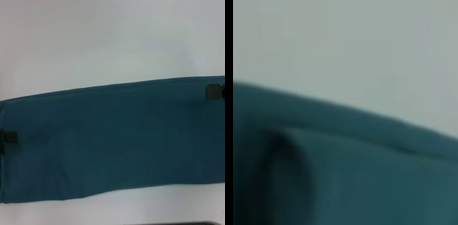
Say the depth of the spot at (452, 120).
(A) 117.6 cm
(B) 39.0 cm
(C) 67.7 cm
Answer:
B
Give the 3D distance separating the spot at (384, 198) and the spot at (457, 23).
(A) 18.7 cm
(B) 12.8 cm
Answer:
A
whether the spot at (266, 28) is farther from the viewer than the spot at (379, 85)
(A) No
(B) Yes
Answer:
A
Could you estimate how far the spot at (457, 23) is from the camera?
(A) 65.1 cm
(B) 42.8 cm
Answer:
B
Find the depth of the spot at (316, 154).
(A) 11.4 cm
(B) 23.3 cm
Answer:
B
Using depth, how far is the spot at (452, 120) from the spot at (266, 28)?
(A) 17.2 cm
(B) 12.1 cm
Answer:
A
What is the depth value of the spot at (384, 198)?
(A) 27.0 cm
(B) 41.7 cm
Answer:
A
